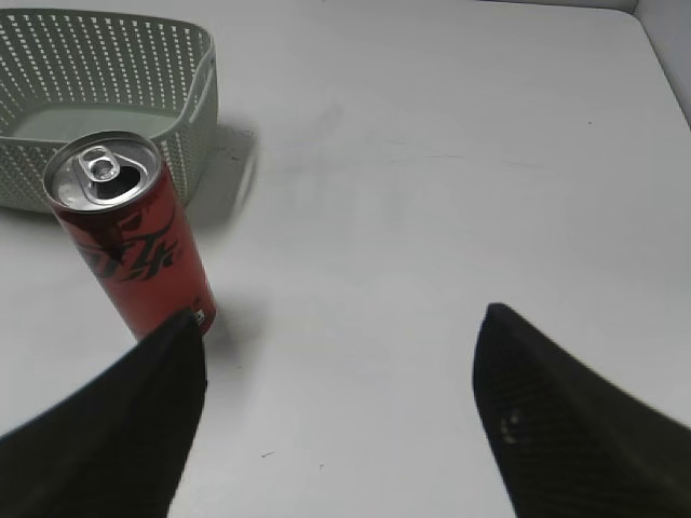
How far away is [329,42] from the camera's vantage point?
55.2 cm

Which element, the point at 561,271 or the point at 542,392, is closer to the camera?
the point at 542,392

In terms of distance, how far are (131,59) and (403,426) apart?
35.9cm

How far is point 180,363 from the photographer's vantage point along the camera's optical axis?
0.334ft

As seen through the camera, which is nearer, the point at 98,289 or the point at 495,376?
the point at 495,376

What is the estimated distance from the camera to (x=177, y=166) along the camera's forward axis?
0.354 metres

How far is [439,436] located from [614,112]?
347 millimetres

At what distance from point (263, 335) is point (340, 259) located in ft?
0.254

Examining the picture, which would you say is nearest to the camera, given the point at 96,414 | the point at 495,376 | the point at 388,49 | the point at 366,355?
the point at 96,414

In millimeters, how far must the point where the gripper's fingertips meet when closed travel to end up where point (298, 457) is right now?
197

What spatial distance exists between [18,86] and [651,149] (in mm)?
540

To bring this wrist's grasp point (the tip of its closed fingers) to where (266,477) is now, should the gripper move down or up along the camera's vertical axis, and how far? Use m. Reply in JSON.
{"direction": "down", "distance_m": 0.102}

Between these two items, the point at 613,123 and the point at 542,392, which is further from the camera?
the point at 613,123

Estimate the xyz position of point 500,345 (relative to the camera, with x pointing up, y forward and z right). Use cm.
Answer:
(-2.1, 10.6, 3.0)

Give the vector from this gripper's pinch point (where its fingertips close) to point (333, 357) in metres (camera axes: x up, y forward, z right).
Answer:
(-0.048, 0.208, -0.008)

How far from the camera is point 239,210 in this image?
1.333ft

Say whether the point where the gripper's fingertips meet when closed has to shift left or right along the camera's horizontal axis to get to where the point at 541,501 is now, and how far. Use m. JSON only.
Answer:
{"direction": "right", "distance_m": 0.034}

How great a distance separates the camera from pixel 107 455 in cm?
7.2

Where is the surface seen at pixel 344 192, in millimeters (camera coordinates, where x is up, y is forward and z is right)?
(37, 419, -2)

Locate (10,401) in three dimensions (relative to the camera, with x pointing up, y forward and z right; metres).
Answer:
(-0.096, 0.314, -0.198)

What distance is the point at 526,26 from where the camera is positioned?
57.0 cm

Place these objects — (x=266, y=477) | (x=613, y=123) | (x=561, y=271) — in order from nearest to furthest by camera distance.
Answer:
(x=266, y=477)
(x=561, y=271)
(x=613, y=123)

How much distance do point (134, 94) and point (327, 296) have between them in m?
0.264

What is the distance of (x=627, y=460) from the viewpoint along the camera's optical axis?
0.216 ft

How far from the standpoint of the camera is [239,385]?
1.043ft

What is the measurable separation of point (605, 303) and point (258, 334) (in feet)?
0.754

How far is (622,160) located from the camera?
44.3cm
